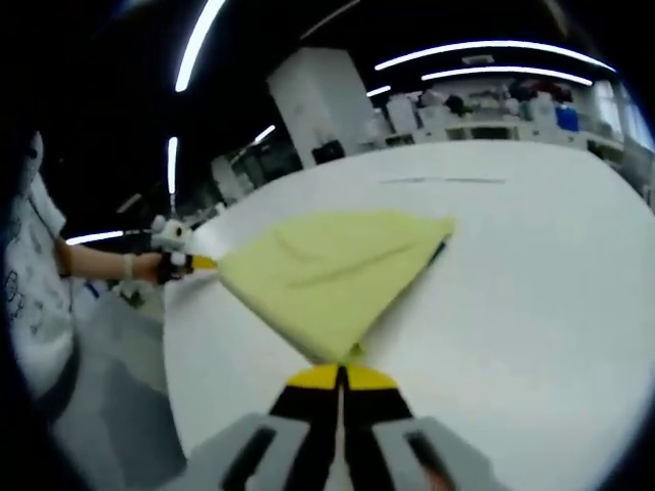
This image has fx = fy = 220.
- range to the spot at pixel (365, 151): 282cm
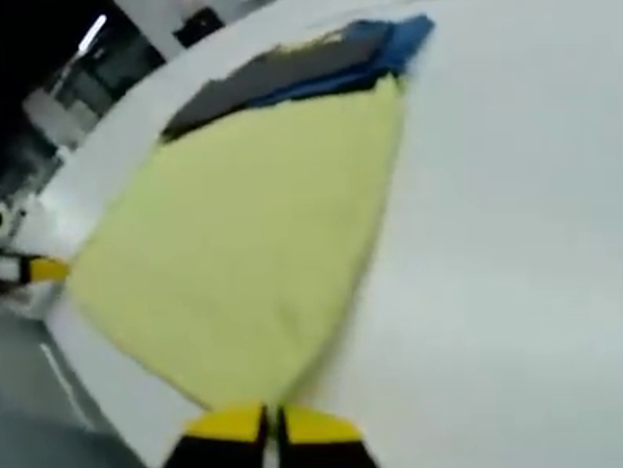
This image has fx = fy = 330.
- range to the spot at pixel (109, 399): 17cm
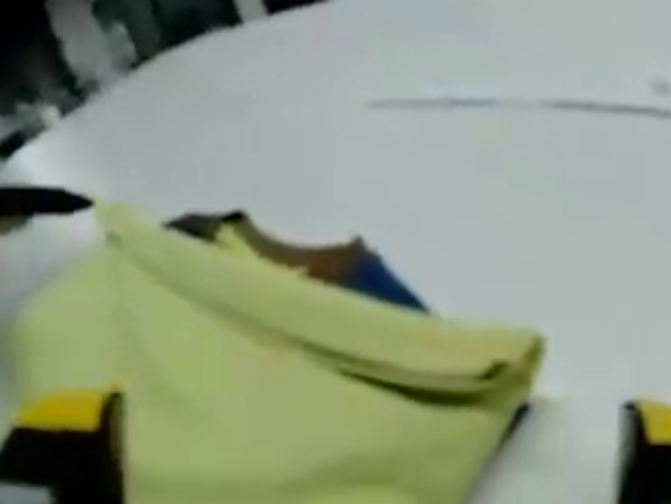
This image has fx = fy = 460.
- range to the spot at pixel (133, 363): 24cm
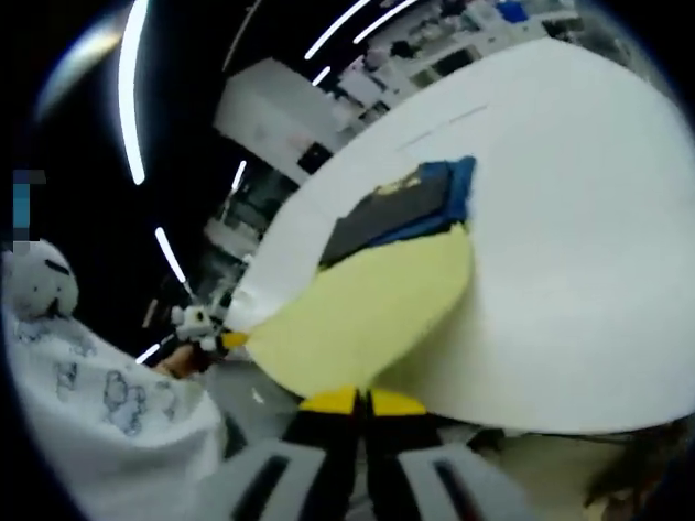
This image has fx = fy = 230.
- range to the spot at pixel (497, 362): 15cm
